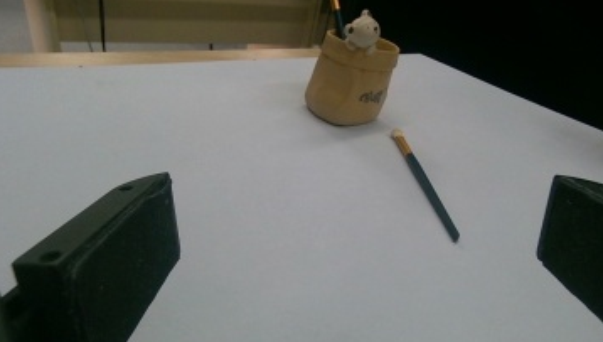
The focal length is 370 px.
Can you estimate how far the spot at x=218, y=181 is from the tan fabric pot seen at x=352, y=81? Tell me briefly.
16.4 cm or so.
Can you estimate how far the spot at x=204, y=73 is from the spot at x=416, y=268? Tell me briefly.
31.5 cm or so.
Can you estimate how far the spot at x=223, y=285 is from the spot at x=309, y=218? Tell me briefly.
7.6 cm or so.
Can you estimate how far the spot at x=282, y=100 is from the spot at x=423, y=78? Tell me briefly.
29.1 cm or so.
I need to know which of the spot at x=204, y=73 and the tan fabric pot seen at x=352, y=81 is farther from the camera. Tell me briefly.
I'd go with the spot at x=204, y=73.
